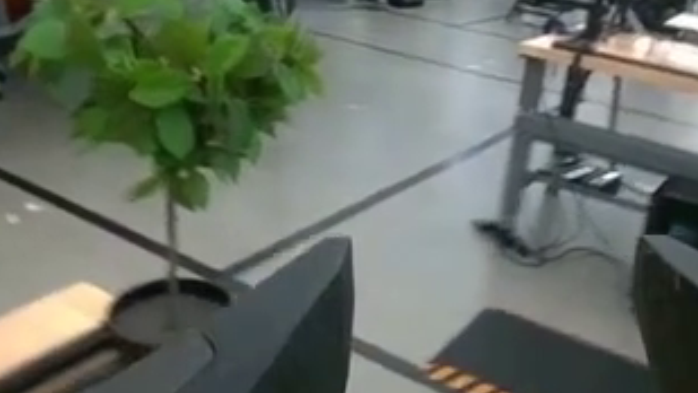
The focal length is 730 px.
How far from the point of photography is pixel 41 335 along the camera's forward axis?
2.702ft

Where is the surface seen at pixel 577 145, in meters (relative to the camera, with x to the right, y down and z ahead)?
(0.843, -0.187, 2.621)

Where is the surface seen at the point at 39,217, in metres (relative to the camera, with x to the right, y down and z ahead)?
(-1.108, 0.071, 2.768)

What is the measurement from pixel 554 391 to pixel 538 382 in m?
0.05

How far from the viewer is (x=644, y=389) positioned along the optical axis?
80.46 inches

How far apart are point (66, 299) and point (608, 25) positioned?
2.29m

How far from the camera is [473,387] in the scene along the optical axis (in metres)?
2.04

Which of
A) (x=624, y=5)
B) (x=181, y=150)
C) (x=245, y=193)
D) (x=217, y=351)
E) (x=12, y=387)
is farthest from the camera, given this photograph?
(x=245, y=193)

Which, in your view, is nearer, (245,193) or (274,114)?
(274,114)

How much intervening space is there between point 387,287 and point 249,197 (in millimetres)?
829

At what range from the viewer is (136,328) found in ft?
2.31

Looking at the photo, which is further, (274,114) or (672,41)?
(672,41)

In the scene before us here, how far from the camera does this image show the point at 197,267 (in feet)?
8.32

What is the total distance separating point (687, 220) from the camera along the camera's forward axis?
2.31 m

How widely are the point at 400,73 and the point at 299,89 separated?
4350 millimetres

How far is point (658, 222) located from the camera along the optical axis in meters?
2.38

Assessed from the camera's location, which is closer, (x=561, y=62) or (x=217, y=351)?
(x=217, y=351)

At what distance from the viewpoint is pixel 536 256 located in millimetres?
2722

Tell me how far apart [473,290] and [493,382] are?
477 millimetres

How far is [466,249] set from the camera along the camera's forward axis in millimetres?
2751

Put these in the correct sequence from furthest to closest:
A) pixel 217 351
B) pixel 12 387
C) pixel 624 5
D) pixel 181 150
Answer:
pixel 624 5 > pixel 12 387 > pixel 181 150 > pixel 217 351

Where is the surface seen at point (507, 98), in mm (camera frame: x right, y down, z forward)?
(1007, -624, 4535)

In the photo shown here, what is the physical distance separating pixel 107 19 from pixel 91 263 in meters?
2.12
